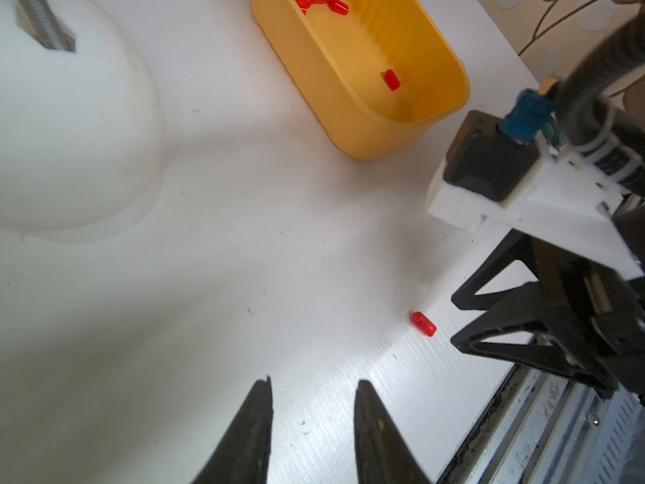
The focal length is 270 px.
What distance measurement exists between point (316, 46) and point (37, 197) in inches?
8.18

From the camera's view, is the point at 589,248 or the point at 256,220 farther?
the point at 256,220

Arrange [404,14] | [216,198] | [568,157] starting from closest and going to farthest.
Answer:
[568,157]
[216,198]
[404,14]

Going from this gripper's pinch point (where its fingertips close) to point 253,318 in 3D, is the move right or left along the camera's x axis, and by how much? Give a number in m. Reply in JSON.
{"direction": "left", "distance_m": 0.049}

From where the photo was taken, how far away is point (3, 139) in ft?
0.32

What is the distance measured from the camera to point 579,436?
274 mm

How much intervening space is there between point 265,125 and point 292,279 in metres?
0.14

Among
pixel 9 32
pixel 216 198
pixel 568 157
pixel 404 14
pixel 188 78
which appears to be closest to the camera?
pixel 9 32

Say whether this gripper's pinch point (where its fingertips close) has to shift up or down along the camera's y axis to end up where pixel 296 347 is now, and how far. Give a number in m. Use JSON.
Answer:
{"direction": "down", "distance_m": 0.025}

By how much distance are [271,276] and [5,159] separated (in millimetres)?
150

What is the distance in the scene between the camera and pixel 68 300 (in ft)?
0.53

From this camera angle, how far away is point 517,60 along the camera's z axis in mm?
492

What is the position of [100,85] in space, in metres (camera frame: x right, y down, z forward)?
(-0.096, -0.063, 0.113)

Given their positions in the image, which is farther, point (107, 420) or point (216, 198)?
point (216, 198)

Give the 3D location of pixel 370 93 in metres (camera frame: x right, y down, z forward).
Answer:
(0.056, -0.164, 0.320)

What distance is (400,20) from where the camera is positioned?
31.4cm

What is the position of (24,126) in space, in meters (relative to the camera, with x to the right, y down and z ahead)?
(-0.113, -0.041, 0.098)

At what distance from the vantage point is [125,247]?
18.2 cm

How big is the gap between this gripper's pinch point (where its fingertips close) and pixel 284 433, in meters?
0.12

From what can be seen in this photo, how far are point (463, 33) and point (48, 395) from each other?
0.64 m

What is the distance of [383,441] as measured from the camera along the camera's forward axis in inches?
2.65

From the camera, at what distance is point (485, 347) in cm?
19.7

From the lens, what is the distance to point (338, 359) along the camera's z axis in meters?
0.21

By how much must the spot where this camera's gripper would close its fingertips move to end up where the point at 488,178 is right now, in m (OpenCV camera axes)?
(0.086, -0.080, 0.042)

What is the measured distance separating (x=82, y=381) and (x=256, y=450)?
15.2 centimetres

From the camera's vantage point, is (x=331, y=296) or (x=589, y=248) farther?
(x=331, y=296)

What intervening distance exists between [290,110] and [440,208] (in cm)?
18.8
